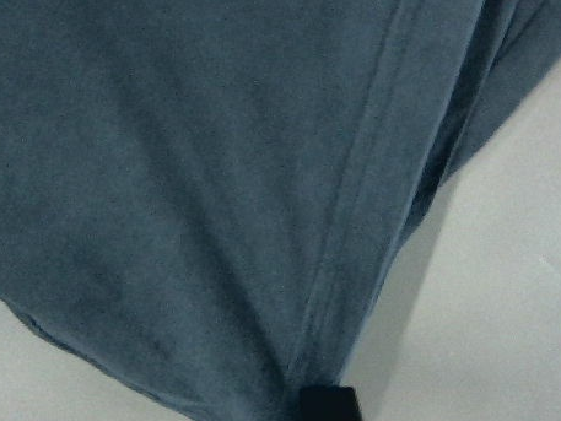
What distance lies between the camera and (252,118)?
0.174 m

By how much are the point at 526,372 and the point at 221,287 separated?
11.6 centimetres

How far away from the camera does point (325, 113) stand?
173 mm

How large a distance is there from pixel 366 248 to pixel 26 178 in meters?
0.105

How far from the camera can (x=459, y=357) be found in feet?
0.667

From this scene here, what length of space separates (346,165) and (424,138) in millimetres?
24

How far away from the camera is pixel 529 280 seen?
0.199 metres

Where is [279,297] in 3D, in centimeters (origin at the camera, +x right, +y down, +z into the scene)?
(0.0, 2.7, 17.2)

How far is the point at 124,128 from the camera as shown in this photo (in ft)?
0.570

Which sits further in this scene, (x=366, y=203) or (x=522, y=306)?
(x=522, y=306)

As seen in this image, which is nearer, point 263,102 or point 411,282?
point 263,102

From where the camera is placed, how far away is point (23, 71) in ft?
0.573

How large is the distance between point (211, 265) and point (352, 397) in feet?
0.193

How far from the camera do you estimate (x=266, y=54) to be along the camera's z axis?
174 mm

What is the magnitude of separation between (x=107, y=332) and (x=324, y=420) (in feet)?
0.253

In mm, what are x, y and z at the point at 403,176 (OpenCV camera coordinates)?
(37, -10, 169)

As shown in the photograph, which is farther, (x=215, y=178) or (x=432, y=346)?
(x=432, y=346)

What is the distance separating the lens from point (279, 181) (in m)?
0.174

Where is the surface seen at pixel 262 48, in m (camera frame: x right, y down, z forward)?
(-0.006, -0.050, 0.174)

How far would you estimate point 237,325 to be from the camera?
0.171 meters

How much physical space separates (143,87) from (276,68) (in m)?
0.041
